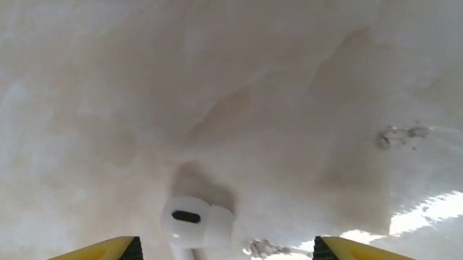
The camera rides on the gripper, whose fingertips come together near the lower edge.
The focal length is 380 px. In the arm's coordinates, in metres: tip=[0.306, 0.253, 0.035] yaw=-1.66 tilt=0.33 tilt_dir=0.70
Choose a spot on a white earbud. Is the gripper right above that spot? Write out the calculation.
White earbud: at (190, 229)
Spot straight below the gripper: (247, 208)
Error right in the image ~ -0.018 m
Error up in the image ~ -0.008 m
Image right, in the arm's axes = (cos(yaw), sin(yaw)) = (cos(-1.66), sin(-1.66)) = (-0.089, -0.996)
Image up, in the arm's axes = (-sin(yaw), cos(yaw)) = (0.996, -0.089)
Move = error right * image right + error up * image up = -0.018 * (-0.089, -0.996) + (-0.008) * (0.996, -0.089) = (-0.006, 0.019) m
Goal = tip + move = (0.306, 0.253) + (-0.006, 0.019) = (0.300, 0.272) m
Distance to move = sqrt((-0.006)**2 + 0.019**2) = 0.01992 m
Lined up (within 0.02 m)? 0.01992 < 0.02, so yes
